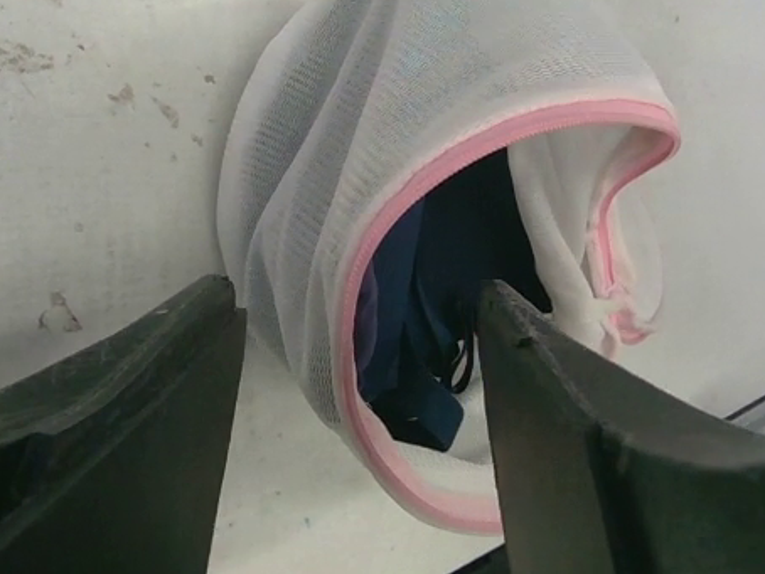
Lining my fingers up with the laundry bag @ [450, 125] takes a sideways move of 2 cm right.
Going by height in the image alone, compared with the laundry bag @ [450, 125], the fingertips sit lower.
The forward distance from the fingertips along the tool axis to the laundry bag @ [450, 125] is 3 cm.
